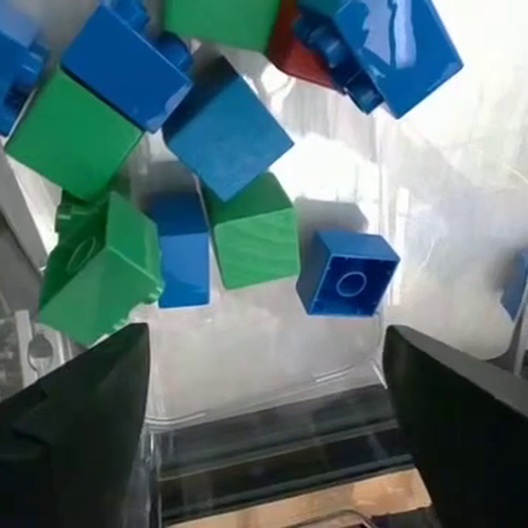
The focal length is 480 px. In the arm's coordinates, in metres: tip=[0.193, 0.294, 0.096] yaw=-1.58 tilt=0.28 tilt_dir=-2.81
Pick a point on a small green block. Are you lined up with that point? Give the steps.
Small green block: at (253, 220)
Where the gripper would land: (238, 206)
Gap right in the image ~ 0.004 m
Gap up in the image ~ -0.005 m
Image right, in the arm's axes = (cos(yaw), sin(yaw)) = (cos(-1.58), sin(-1.58)) = (-0.009, -1.000)
Image up, in the arm's axes = (-sin(yaw), cos(yaw)) = (1.000, -0.009)
Move = gap right * image right + gap up * image up = 0.004 * (-0.009, -1.000) + (-0.005) * (1.000, -0.009) = (-0.005, -0.004) m
Goal = tip + move = (0.193, 0.294) + (-0.005, -0.004) = (0.188, 0.290) m
Distance to move = sqrt((-0.005)**2 + (-0.004)**2) = 0.006 m
Lined up (within 0.02 m)? 0.006 < 0.02, so yes
